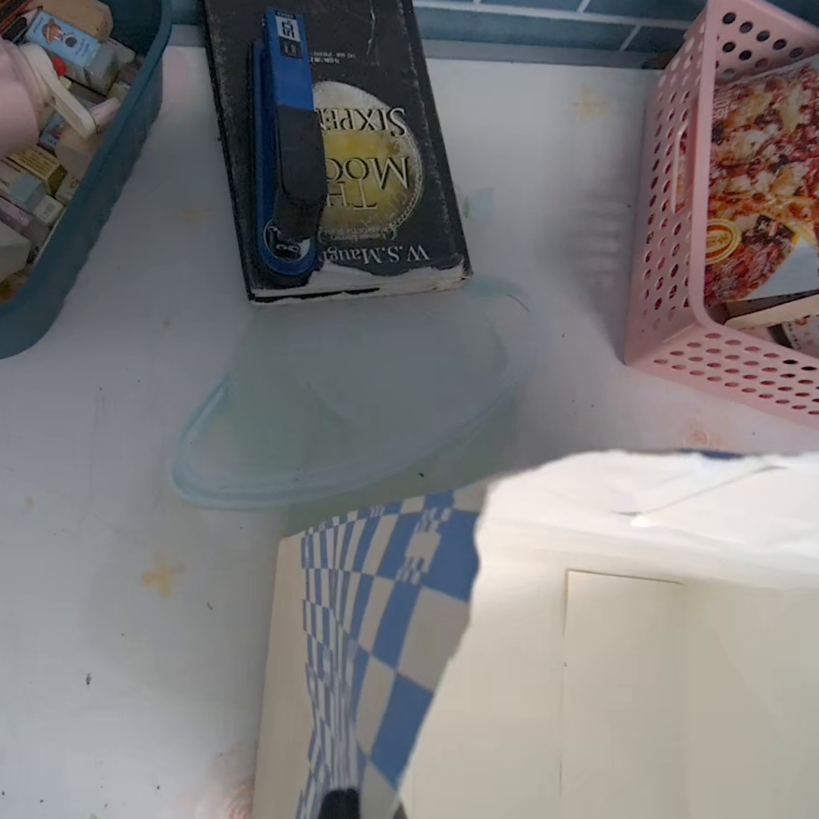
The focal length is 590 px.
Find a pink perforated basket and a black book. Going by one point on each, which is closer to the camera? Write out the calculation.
Pink perforated basket: pixel (744, 36), depth ≈ 43.3 cm
Black book: pixel (394, 247), depth ≈ 38.4 cm
Comparison: 38.4 < 43.3
Answer: black book
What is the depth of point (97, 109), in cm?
31.6
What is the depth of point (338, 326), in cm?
38.4
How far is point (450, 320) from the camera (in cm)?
40.5
